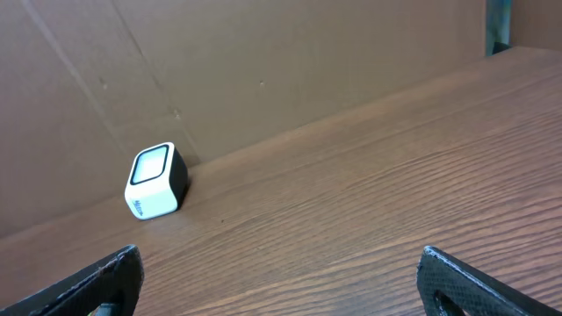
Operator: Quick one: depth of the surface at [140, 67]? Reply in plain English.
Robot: Judging by eye, the surface at [140, 67] is 55.7 cm from the camera.
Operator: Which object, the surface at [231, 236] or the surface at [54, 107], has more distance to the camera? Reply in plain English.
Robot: Seen from the camera, of the surface at [231, 236] and the surface at [54, 107] the further one is the surface at [54, 107].
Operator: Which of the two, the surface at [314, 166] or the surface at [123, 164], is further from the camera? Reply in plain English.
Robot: From the camera's viewpoint, the farther of the surface at [314, 166] and the surface at [123, 164] is the surface at [123, 164].
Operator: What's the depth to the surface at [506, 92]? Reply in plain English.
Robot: The distance from the camera to the surface at [506, 92] is 47.1 cm.
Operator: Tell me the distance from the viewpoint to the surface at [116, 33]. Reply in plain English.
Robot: The surface at [116, 33] is at a depth of 52.8 cm.
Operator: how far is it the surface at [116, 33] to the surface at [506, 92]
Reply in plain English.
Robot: The distance separating the surface at [116, 33] and the surface at [506, 92] is roughly 69.7 cm.
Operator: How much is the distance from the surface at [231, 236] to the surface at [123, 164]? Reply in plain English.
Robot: Measured point to point, the surface at [231, 236] and the surface at [123, 164] are 38.8 cm apart.
